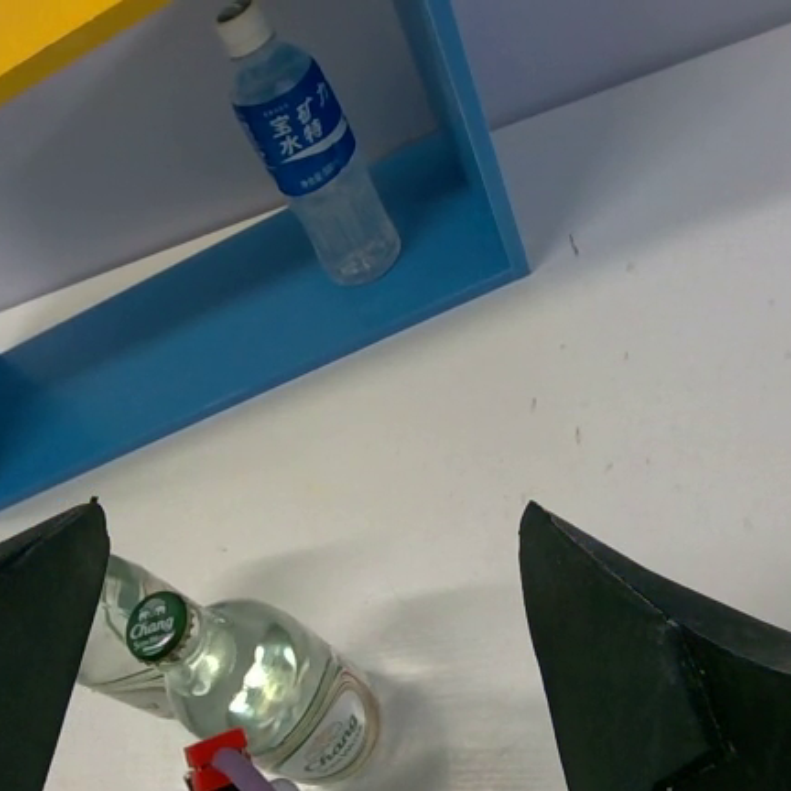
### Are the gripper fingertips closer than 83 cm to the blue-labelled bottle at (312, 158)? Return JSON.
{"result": true}

